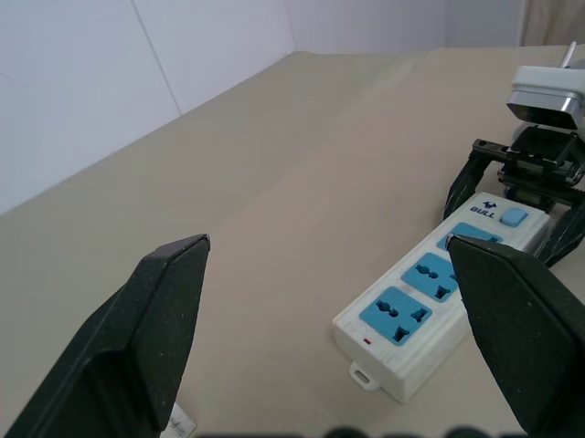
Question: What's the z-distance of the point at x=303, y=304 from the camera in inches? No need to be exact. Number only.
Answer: 12

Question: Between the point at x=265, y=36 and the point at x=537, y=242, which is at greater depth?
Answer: point at x=265, y=36

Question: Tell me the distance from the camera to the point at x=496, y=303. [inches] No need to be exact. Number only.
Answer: 3

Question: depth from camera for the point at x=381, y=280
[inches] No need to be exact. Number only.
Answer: 10

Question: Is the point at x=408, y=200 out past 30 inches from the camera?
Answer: nope

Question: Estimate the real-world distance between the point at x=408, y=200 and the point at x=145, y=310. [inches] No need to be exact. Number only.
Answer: 13

